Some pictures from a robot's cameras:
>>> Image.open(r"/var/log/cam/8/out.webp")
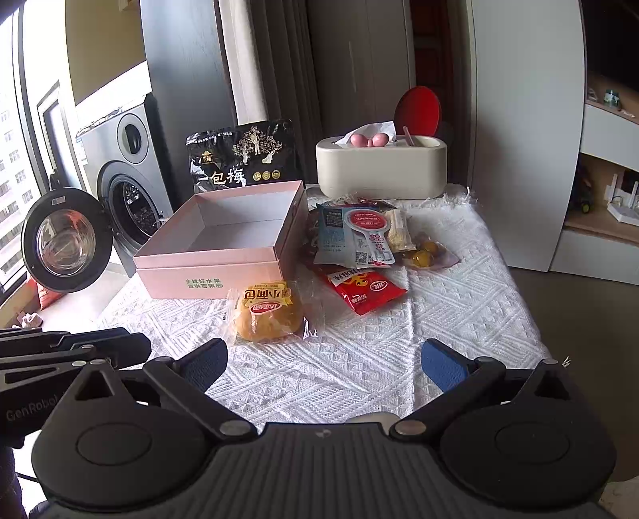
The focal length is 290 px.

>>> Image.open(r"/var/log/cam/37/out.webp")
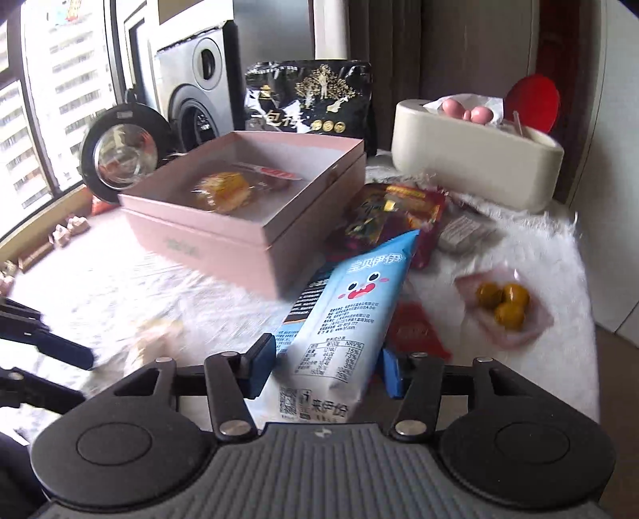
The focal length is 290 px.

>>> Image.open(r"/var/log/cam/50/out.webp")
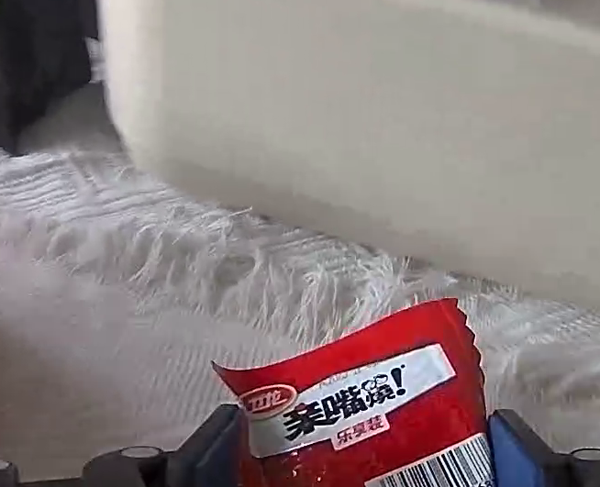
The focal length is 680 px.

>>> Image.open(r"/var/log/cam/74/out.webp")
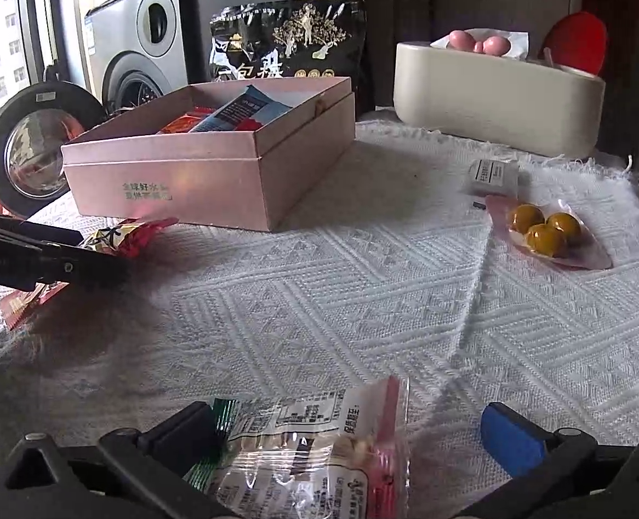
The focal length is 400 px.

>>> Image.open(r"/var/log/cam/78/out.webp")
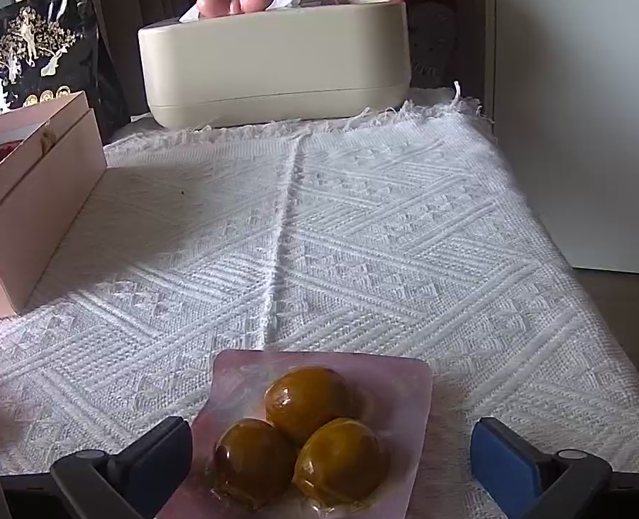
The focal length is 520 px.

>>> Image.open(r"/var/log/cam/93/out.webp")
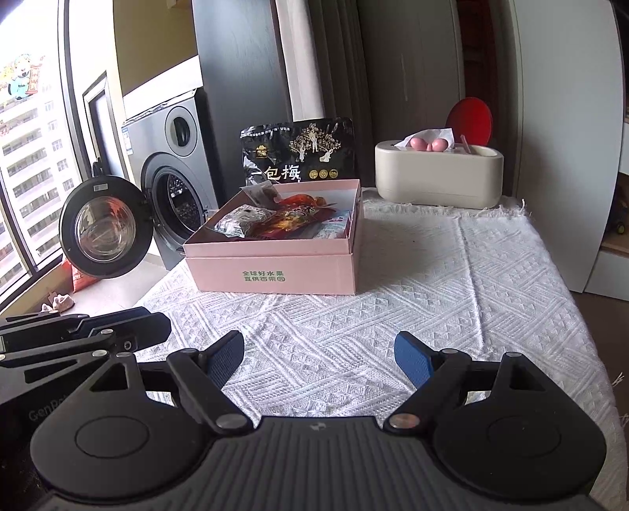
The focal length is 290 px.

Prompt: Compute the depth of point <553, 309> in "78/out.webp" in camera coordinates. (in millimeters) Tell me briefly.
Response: That's 205 mm.

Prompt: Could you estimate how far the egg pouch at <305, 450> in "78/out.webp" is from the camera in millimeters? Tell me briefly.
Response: 138 mm, roughly.

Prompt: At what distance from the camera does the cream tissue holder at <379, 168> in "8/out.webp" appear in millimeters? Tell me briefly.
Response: The depth is 490 mm.

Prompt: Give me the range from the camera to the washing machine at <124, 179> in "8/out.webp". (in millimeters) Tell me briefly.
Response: Somewhere near 940 mm.

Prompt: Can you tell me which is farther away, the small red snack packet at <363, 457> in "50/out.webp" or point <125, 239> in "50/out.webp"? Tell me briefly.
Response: Point <125, 239> in "50/out.webp", it's more distant.

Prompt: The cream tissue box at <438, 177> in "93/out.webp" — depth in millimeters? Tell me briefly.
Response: I'd estimate 456 mm.

